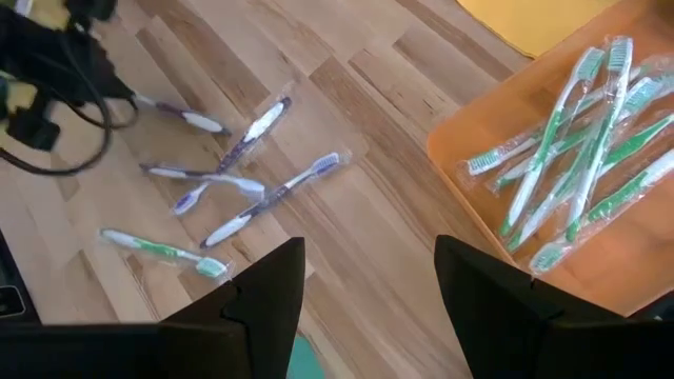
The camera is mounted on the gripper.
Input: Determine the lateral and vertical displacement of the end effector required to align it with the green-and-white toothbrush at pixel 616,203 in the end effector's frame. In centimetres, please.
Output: right 22.5 / down 5.8
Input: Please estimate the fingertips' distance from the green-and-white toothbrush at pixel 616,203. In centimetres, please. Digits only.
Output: 29.0
